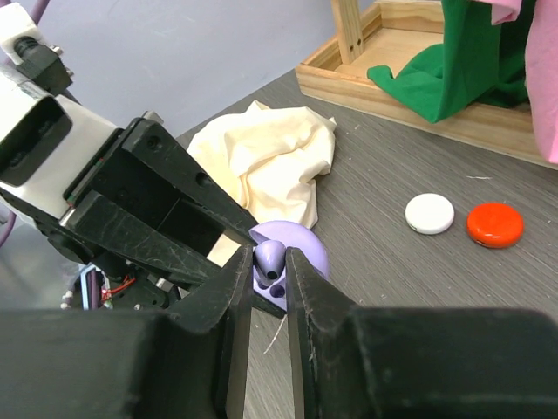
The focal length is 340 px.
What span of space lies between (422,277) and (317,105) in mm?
347

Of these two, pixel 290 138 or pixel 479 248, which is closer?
pixel 479 248

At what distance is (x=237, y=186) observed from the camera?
0.420m

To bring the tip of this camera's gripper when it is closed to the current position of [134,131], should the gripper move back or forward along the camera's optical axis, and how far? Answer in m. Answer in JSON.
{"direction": "forward", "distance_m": 0.029}

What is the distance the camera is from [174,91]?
2.144 ft

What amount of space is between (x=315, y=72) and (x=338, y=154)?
0.515 feet

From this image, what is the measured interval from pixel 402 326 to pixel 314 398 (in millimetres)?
36

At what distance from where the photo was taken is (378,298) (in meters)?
0.343

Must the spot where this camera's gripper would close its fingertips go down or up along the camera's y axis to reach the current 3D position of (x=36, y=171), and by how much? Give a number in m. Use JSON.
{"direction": "up", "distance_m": 0.037}

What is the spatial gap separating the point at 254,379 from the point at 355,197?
0.240m

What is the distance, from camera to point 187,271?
0.184 m

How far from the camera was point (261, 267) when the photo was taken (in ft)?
0.446

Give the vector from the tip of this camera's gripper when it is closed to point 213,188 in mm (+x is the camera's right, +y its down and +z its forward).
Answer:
(-32, -32, 44)

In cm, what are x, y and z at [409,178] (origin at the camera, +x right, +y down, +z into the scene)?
(16.7, -4.3, 42.3)

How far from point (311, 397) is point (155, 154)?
15.0 centimetres

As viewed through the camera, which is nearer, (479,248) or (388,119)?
(479,248)

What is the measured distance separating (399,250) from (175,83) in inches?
20.15

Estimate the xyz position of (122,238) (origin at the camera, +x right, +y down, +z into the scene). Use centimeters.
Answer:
(-7.7, 1.3, 17.2)

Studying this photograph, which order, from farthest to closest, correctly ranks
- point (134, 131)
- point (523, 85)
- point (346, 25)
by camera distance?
point (346, 25), point (523, 85), point (134, 131)

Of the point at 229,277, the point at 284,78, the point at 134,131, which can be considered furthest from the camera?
the point at 284,78

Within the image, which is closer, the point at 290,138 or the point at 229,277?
the point at 229,277

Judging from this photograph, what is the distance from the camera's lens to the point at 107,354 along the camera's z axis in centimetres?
3.1

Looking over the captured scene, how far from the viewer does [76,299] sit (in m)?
0.472

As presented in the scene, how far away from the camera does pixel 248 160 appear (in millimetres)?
425

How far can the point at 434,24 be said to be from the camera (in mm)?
581

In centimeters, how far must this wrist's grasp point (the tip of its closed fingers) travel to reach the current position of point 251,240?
4.5

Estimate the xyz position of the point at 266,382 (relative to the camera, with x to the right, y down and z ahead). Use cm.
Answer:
(-0.8, 16.2, 32.7)
